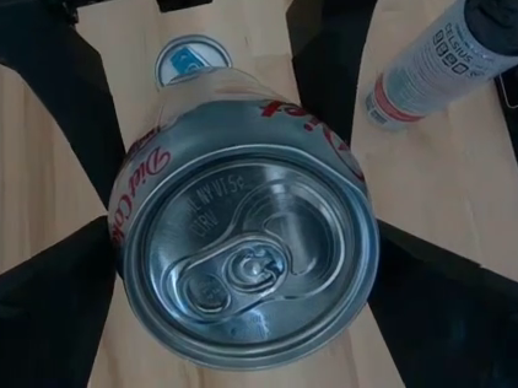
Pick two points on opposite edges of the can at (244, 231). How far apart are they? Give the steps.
Real span ≈ 5.9 cm
Edge pixels: (178, 354), (308, 114)
Span in the image = sqrt((308 - 178)^2 + (354 - 114)^2) = 273 px
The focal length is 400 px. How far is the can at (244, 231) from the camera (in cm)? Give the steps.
Depth = focal length * real span / span in the image = 400 * 5.9 / 273 = 8.6 cm
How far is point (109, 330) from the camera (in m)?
0.350
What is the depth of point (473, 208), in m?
0.381
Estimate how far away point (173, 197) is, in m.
0.079
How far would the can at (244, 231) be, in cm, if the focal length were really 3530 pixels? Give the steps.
Depth = focal length * real span / span in the image = 3530 * 5.9 / 273 = 76.3 cm
